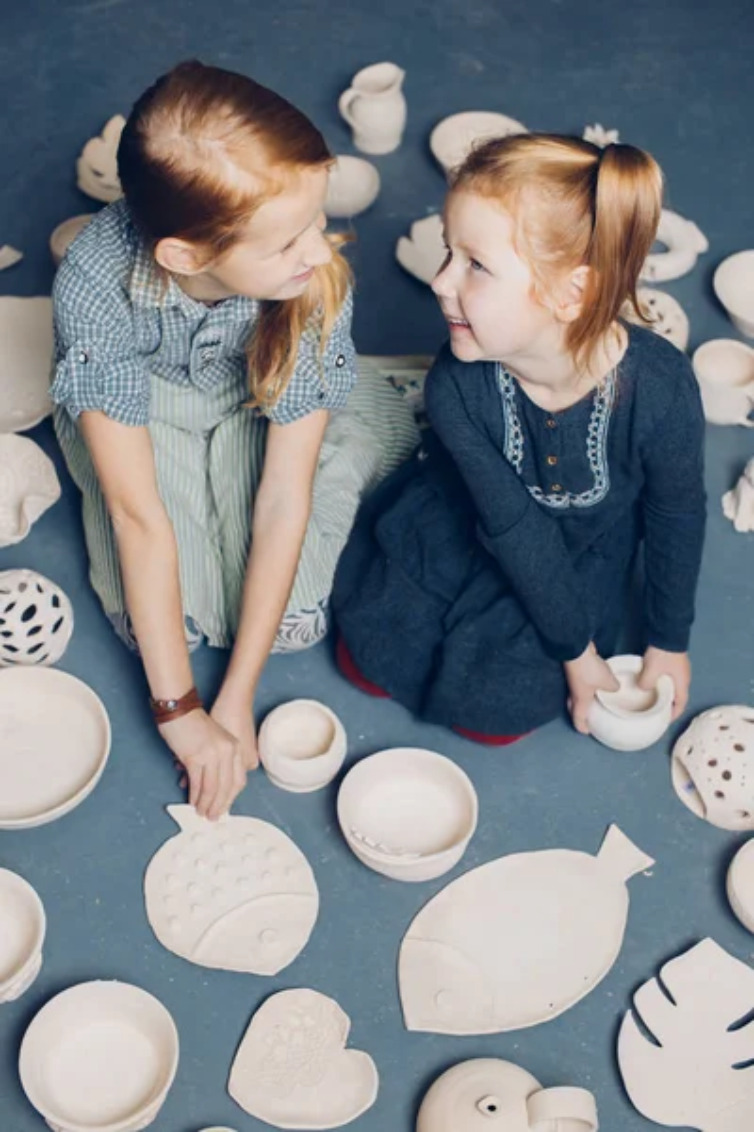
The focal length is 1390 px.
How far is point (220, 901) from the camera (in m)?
1.532
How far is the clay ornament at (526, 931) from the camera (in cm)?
150.5
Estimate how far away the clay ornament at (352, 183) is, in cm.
220.9
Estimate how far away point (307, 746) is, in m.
1.622
